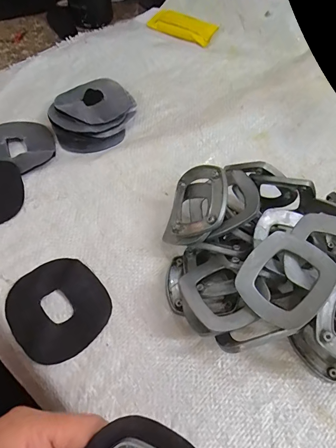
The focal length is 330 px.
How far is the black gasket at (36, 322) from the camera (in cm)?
27.3
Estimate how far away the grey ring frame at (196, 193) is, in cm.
28.7
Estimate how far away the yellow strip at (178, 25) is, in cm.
50.7
